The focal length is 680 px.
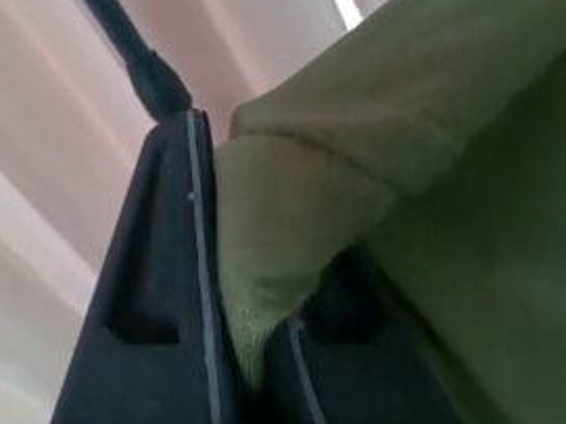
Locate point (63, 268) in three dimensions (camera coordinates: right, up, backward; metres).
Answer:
(-0.278, -0.072, -0.851)

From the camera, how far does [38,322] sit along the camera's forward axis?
3.135 feet

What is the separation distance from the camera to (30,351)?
3.192 feet

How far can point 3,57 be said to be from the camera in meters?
0.645

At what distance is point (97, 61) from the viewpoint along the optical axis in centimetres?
66.2

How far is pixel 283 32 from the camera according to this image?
711 mm

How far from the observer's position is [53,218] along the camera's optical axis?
30.01 inches

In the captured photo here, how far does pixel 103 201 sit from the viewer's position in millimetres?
796

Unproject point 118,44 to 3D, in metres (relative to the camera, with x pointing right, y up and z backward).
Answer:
(-0.113, 0.114, -0.456)

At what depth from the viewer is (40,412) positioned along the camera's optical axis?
1.072 metres

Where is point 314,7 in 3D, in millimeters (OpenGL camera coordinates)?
(29, 202, -684)

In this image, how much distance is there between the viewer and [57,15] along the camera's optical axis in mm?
625
